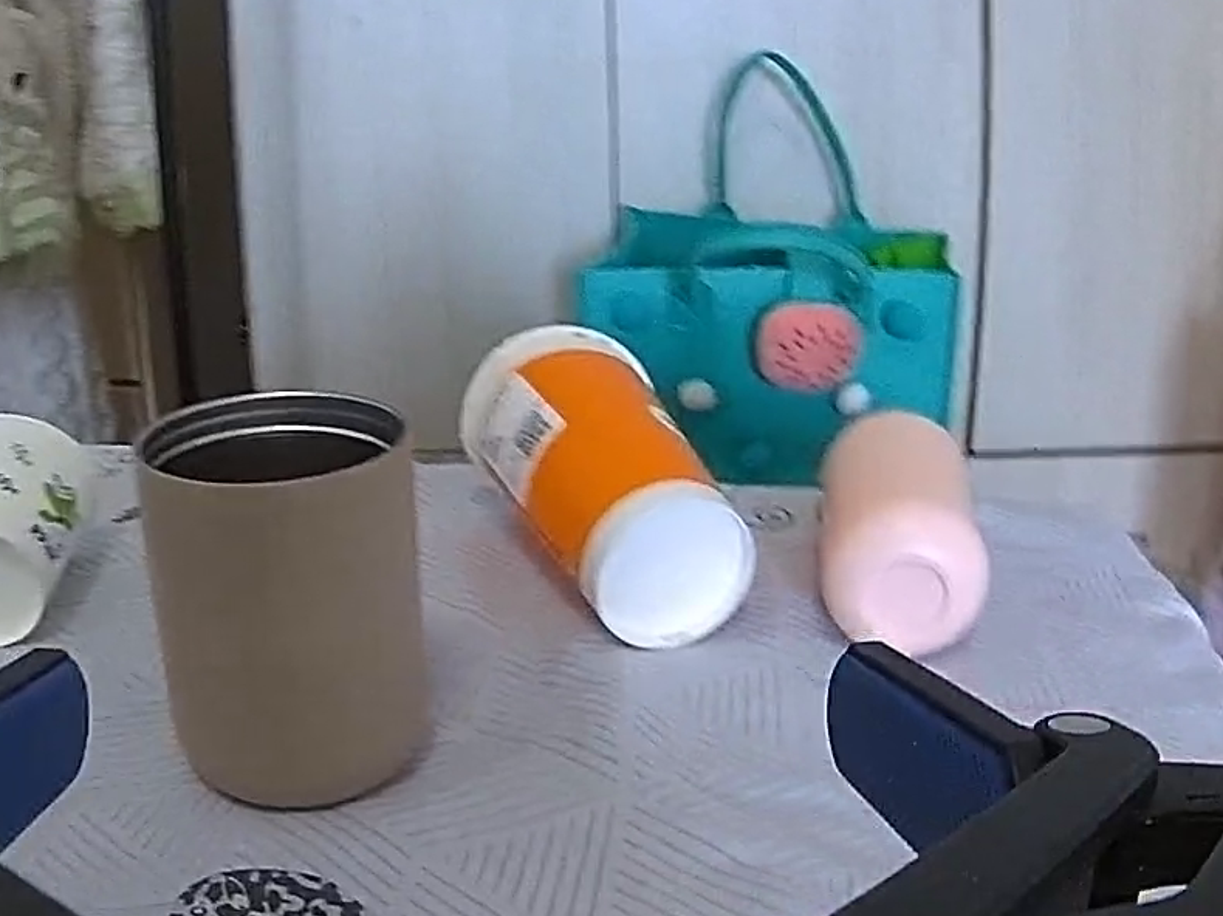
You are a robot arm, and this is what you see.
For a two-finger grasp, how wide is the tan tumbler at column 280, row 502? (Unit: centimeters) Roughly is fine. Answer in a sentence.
The width of the tan tumbler at column 280, row 502 is 7 cm.
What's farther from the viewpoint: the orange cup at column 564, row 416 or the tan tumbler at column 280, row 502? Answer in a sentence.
Measured from the camera, the farther of the orange cup at column 564, row 416 and the tan tumbler at column 280, row 502 is the orange cup.
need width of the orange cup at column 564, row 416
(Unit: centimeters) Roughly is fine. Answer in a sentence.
Width-wise, the orange cup at column 564, row 416 comes in at 6 cm.
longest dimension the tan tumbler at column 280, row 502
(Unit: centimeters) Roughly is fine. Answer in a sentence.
The length of the tan tumbler at column 280, row 502 is about 12 cm.
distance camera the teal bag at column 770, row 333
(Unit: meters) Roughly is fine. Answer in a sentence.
In camera coordinates, the teal bag at column 770, row 333 has a depth of 0.82 m.
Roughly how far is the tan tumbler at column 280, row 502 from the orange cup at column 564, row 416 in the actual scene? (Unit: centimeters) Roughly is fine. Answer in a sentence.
The segment joining the tan tumbler at column 280, row 502 and the orange cup at column 564, row 416 has a length of 18 cm.
